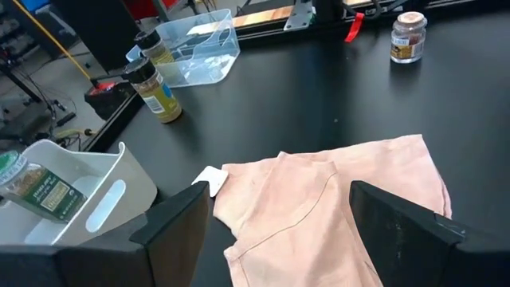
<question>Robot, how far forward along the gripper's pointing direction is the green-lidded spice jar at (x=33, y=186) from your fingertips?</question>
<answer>About 172 millimeters</answer>
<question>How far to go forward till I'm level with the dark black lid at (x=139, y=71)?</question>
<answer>About 298 millimeters</answer>
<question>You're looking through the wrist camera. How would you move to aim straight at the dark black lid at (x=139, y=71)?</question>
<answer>186 millimeters left, 29 millimeters up</answer>
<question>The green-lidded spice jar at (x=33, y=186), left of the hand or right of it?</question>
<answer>Left</answer>
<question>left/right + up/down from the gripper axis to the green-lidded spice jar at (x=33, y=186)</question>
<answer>278 millimeters left, 95 millimeters down</answer>
